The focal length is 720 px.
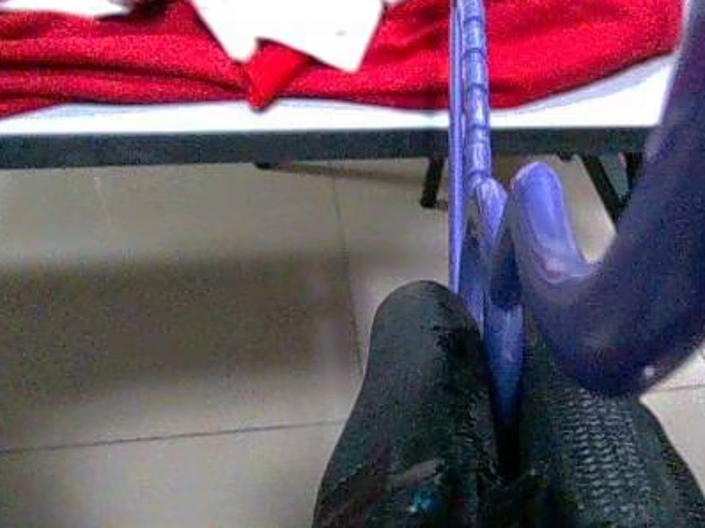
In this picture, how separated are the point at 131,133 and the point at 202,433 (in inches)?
29.35

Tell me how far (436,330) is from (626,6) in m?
0.28

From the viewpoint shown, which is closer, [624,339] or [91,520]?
[624,339]

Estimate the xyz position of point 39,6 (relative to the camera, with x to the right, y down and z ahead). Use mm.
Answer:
(-113, -94, 275)

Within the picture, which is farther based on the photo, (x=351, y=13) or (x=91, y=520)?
(x=91, y=520)

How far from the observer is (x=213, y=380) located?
995 mm

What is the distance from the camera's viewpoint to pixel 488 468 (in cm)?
6.1

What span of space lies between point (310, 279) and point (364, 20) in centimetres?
82.2

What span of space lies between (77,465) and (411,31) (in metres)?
0.80

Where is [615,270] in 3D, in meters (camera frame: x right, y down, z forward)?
(0.020, 0.001, 0.053)

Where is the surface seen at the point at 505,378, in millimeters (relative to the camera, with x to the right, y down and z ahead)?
(16, 12, 73)

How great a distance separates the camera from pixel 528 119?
0.29 meters

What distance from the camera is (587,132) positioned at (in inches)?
11.59

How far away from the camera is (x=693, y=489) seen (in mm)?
59

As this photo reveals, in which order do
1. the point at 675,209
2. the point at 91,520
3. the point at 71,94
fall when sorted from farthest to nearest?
the point at 91,520
the point at 71,94
the point at 675,209

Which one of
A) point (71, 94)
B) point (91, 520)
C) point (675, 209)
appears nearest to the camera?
point (675, 209)

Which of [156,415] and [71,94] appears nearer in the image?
[71,94]

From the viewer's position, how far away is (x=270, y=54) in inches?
10.82

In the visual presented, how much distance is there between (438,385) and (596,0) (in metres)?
0.28

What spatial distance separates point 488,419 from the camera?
0.07m

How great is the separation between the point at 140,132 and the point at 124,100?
1.4 centimetres

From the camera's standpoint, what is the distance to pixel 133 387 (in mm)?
987

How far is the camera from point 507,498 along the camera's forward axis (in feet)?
0.20
